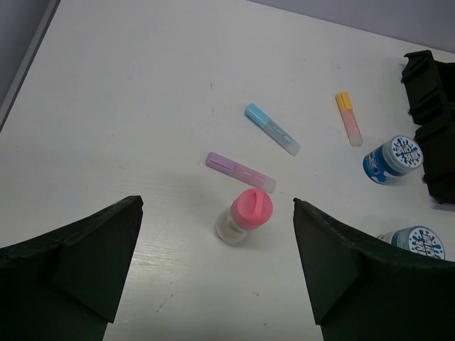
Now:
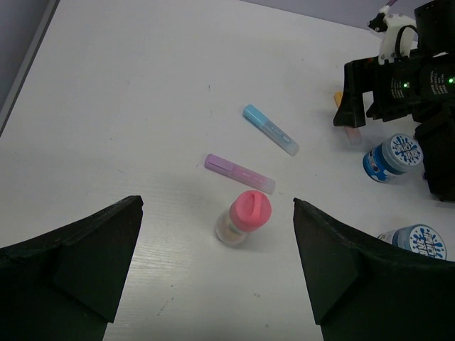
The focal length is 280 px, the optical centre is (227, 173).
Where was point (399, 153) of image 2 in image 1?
[400, 155]
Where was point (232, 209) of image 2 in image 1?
[233, 208]
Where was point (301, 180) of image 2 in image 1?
[301, 179]
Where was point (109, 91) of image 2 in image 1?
[111, 87]
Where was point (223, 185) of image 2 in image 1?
[224, 184]
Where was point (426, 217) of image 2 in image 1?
[426, 219]
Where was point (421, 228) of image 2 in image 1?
[421, 230]
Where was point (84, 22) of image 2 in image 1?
[87, 18]
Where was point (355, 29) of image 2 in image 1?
[358, 31]
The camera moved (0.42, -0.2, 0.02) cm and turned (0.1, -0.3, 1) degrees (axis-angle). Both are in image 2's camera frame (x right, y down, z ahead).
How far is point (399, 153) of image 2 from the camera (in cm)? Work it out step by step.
Same point in image 1: (400, 155)
Lens distortion: small
With the camera's turn undone = (400, 155) rotated by (-0.1, 0.3, -1) degrees = (402, 152)
Parallax in x = 402 - 399 = 3 px, too small to triangulate
Estimated depth: about 45.0 cm
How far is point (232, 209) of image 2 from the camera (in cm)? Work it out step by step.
Same point in image 1: (233, 208)
Lens distortion: small
With the camera's turn undone = (233, 208) rotated by (-0.1, 0.3, -1) degrees = (235, 208)
Parallax in x = 235 - 232 = 3 px, too small to triangulate
Estimated depth: about 31.7 cm
